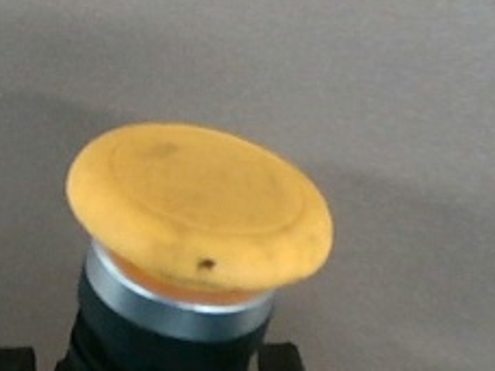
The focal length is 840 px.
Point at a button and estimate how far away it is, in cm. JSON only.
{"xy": [189, 272], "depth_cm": 11.3}
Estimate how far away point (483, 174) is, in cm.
18.9
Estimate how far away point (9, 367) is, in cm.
14.8
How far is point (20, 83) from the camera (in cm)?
20.1
